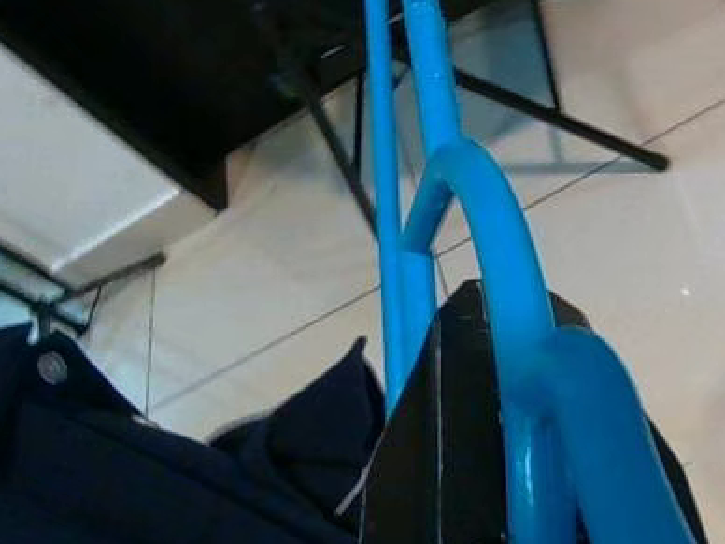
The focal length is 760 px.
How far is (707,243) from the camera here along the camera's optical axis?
0.863 meters

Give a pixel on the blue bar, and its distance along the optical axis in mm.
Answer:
(522, 374), 67 mm

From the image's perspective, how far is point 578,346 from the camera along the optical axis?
0.208ft

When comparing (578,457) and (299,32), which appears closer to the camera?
(578,457)

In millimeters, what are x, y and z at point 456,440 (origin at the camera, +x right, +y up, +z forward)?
(9, -16, 74)

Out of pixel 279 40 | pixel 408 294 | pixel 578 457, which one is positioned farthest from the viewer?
pixel 279 40

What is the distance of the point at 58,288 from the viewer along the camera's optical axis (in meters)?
1.479

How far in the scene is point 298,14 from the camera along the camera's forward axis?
78.0cm

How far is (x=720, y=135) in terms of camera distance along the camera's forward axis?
90.6cm

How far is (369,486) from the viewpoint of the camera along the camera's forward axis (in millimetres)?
76

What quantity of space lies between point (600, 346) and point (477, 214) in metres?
0.026

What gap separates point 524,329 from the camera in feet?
0.230

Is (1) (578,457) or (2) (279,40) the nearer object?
(1) (578,457)

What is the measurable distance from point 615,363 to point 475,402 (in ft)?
0.058

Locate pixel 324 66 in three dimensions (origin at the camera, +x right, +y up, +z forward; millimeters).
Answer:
(-44, 232, 843)

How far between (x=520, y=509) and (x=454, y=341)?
22 millimetres

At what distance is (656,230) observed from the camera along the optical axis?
2.981 feet
